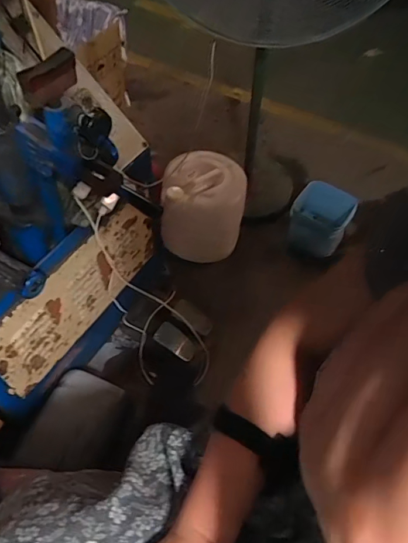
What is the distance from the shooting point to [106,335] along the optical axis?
141.1 cm

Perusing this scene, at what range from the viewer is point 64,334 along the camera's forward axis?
1.106 m

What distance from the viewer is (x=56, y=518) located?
404 mm

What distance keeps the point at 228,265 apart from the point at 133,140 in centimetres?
74.0

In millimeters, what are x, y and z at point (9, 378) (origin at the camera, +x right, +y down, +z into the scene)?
(-447, 246, 978)

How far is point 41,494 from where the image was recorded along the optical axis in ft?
1.497

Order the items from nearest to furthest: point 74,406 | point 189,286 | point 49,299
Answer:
point 49,299
point 74,406
point 189,286

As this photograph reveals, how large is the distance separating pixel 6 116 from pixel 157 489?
642 millimetres

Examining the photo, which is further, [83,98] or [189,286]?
[189,286]

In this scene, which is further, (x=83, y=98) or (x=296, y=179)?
(x=296, y=179)

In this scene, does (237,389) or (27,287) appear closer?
(27,287)

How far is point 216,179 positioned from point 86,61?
0.542 metres

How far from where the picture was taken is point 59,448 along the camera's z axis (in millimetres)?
1161

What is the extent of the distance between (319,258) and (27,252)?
1.105 m

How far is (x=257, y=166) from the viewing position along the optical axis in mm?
1930

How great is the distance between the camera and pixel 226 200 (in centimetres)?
144.3

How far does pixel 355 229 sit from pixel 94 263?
117.7cm

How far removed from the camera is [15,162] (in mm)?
798

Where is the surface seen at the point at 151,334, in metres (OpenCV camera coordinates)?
(-0.169, 0.201, 1.370)

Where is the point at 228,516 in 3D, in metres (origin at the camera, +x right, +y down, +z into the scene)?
(0.022, 0.220, 0.382)

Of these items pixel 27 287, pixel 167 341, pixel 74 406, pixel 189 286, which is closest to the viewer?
pixel 27 287

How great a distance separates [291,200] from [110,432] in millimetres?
1213

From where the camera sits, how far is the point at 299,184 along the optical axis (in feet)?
6.757
